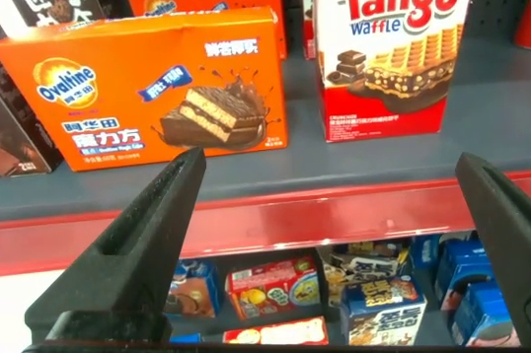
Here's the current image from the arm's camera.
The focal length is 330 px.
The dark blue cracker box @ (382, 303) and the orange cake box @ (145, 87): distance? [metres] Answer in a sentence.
As the crow flies, the dark blue cracker box @ (382, 303) to the orange cake box @ (145, 87) is 0.362 m.
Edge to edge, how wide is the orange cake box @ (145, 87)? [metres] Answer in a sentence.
The real-world width of the orange cake box @ (145, 87) is close to 0.102 m.
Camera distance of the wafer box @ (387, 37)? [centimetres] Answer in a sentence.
From the viewpoint of this photo, the wafer box @ (387, 37) is 21.9 cm away.
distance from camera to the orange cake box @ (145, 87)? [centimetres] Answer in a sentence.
Seen from the camera, the orange cake box @ (145, 87) lies at a depth of 22.2 cm.
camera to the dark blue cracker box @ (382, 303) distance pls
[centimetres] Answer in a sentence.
The distance between the lens and the dark blue cracker box @ (382, 303) is 42.2 cm.
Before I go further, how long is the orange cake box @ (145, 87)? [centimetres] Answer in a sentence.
In the real world, the longest dimension of the orange cake box @ (145, 87) is about 16.9 cm.
